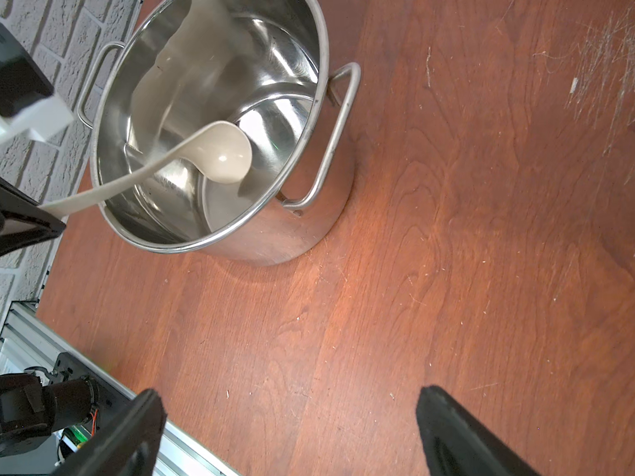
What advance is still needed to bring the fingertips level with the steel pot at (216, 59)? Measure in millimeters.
358mm
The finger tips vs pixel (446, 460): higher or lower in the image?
higher
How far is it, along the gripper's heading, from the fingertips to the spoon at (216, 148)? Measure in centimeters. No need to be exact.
29cm
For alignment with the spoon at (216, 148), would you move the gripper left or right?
left
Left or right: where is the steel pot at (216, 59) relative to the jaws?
left
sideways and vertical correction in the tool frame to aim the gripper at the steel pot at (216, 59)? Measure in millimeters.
103mm left and 126mm up
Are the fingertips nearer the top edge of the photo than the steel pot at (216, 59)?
no
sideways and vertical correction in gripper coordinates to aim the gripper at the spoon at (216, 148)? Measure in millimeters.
96mm left and 35mm up
